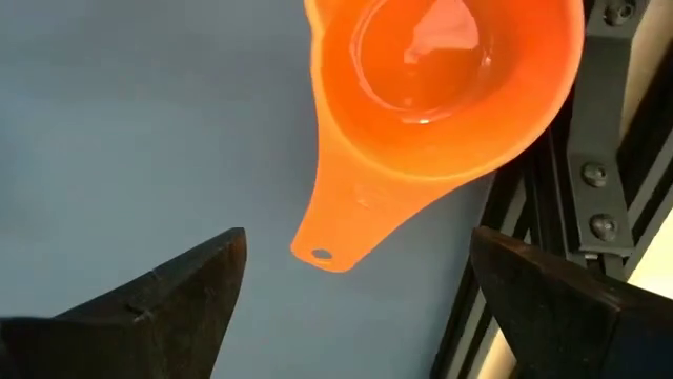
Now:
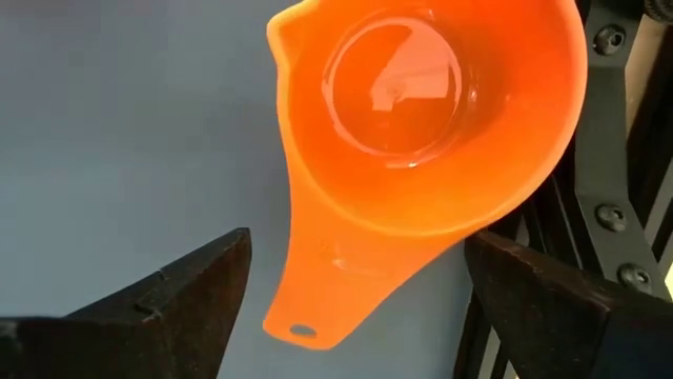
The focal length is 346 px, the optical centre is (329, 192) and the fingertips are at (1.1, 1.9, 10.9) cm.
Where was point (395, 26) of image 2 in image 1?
out of view
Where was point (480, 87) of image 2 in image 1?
[493, 54]
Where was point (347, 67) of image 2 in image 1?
[374, 30]
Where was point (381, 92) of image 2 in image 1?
[405, 53]
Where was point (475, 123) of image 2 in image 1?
[485, 88]
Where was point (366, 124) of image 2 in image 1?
[389, 83]
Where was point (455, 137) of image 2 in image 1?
[465, 97]
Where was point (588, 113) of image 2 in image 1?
[589, 80]
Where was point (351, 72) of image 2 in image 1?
[378, 34]
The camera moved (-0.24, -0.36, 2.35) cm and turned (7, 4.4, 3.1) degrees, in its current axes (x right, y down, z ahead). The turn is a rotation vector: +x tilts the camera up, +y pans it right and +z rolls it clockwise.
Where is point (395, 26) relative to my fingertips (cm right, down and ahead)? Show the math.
Same point in image 1: out of view, so can't triangulate
Depth ≈ 11.6 cm
Right of the camera = (x - centre x) · depth / focal length = (395 - 329) · 11.6 / 346 = 2.2 cm
Down from the camera = (y - centre y) · depth / focal length = (26 - 192) · 11.6 / 346 = -5.6 cm
Offset = (right, down, depth) - fingertips = (2.2, -5.6, 11.6) - (1.1, 1.9, 10.9) = (1.1, -7.5, 0.7) cm
Between the fingers? no
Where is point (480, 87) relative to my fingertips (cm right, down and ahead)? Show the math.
Same point in image 1: (493, 54)
Lens distortion: small
Without the rotation = (493, 54) rotated by (-7, -4.4, -3.1) degrees = (450, 97)
Shift in x = 450 - 480 = -30 px
Pixels from centre = 450 - 329 = 121 px
Depth = (focal length · move right - pixels from centre · move ahead) / shift = (346 · (-0.24) - 121 · 2.35) / (-30) = (-83.04 - 284.35) / (-30) = -367.39 / (-30) = 12.2 cm
Right of the camera = (x - centre x) · depth / focal length = (480 - 329) · 12.2 / 346 = 5.3 cm
Down from the camera = (y - centre y) · depth / focal length = (87 - 192) · 12.2 / 346 = -3.7 cm
Offset = (right, down, depth) - fingertips = (5.3, -3.7, 12.2) - (1.1, 1.9, 10.9) = (4.2, -5.6, 1.3) cm
Between the fingers? no
